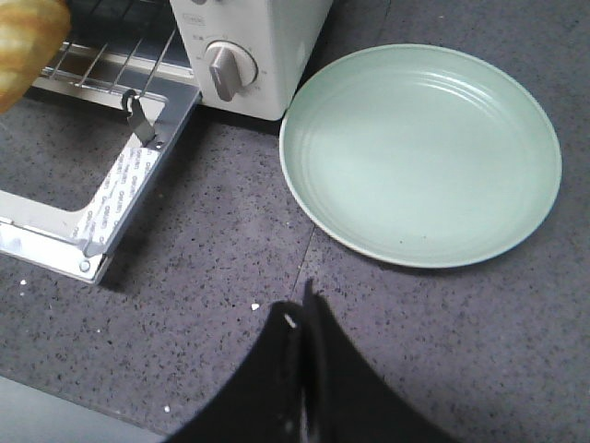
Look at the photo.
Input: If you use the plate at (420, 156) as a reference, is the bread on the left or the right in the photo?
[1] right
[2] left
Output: 2
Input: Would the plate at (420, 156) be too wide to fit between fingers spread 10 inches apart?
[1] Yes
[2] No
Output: 2
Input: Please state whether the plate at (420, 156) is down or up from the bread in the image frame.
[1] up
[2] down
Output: 2
